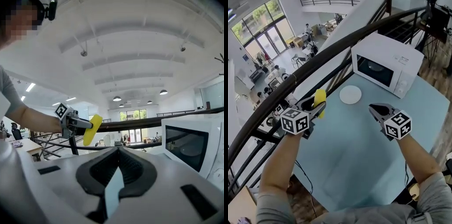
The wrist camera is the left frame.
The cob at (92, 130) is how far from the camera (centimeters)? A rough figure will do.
It's roughly 28 cm from the lens.
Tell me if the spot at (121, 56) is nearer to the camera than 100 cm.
No.
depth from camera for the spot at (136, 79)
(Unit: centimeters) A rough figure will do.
It's about 417 cm away.
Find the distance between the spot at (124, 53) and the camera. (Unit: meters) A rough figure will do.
It's about 2.32 m away.
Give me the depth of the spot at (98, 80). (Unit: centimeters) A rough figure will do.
The camera is 433 cm from the spot at (98, 80).
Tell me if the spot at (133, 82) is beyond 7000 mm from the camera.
No.
